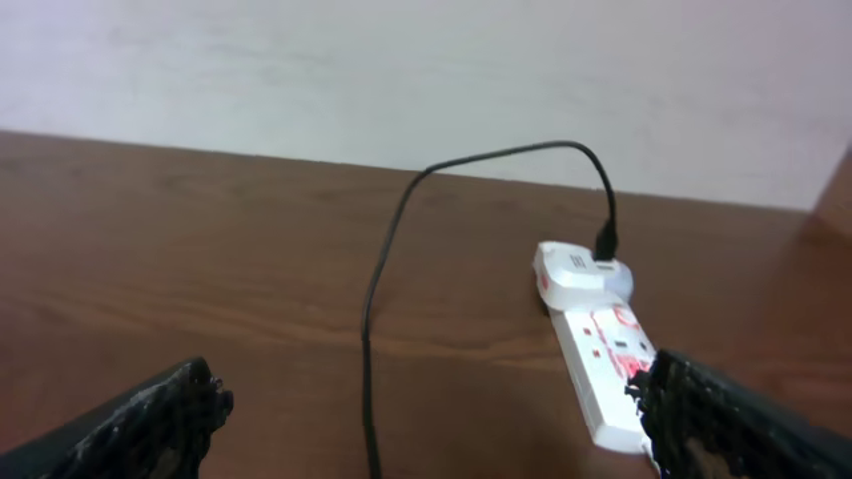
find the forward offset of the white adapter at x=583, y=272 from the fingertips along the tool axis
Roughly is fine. roughly 23 centimeters
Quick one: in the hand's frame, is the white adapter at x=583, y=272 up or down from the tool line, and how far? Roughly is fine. down: 9 centimeters
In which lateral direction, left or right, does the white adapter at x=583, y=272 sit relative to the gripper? right
